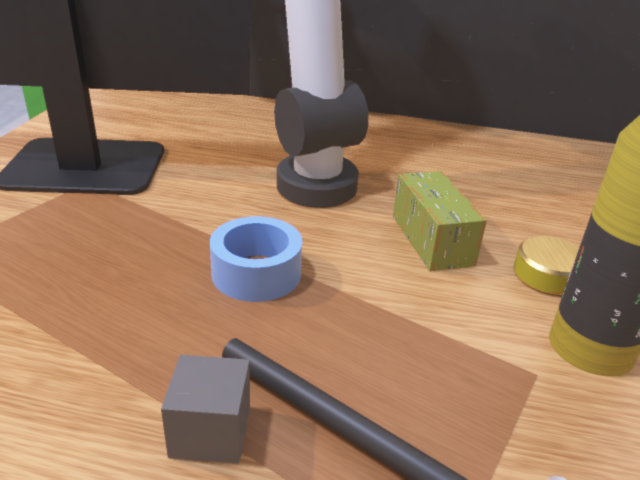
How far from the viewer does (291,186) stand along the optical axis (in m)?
0.85

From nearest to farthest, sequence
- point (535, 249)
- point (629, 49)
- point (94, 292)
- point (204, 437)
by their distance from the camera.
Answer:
point (204, 437) < point (94, 292) < point (535, 249) < point (629, 49)

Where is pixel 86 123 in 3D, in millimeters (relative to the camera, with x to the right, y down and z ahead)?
(-334, -167, 852)

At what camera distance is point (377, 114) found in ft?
3.85

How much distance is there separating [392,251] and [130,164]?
433 mm

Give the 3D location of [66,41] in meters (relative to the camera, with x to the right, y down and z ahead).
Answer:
(-0.336, -0.263, 0.788)

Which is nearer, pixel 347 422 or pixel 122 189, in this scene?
pixel 347 422

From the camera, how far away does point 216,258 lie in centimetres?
66.2

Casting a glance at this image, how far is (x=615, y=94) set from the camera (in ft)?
3.49

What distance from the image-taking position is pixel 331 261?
74.6cm

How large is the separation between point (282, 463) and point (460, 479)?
0.14 meters

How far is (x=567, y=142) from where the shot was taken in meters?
1.10

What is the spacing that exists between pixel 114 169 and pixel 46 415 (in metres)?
0.46

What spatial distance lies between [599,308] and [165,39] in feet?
2.09

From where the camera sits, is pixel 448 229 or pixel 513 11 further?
pixel 513 11

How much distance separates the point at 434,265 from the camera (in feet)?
2.41

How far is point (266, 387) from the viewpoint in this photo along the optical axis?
1.821 feet
